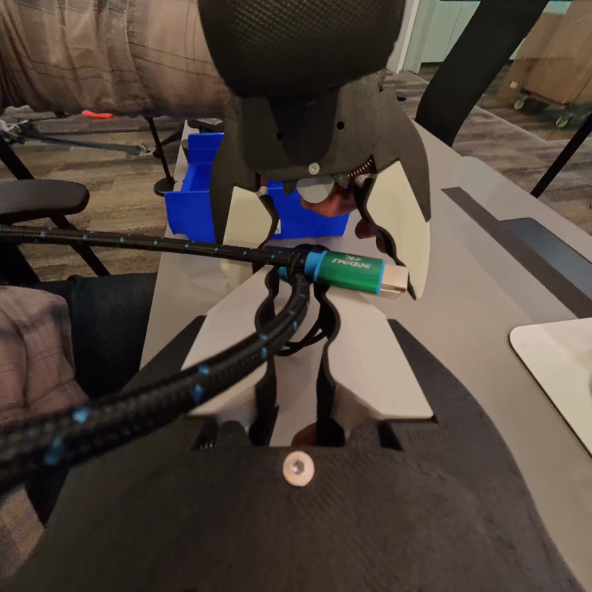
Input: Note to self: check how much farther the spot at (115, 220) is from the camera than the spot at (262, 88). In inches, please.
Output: About 60.8 inches.
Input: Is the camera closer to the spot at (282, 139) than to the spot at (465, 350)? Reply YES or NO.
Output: YES
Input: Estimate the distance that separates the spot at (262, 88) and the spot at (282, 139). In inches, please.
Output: It's about 3.0 inches.
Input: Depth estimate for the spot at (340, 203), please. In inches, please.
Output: That's 7.7 inches.
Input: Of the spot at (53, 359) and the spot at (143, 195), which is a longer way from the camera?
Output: My answer is the spot at (143, 195).
